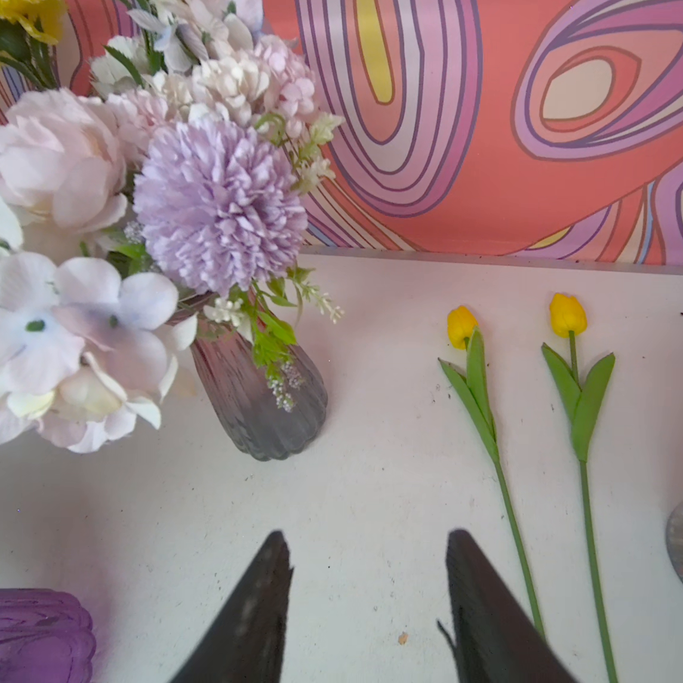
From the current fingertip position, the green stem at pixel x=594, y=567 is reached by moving 17 cm right, 20 cm down and 14 cm forward.
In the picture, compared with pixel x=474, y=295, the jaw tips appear lower.
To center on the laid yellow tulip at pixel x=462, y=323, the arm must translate right.
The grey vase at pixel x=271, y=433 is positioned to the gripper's left.
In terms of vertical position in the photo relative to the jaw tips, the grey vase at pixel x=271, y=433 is further up.
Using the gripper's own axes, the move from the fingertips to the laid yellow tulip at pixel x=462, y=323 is 10 cm right, 11 cm down and 33 cm forward.
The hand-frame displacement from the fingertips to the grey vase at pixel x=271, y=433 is 9 cm left, 15 cm down and 22 cm forward.
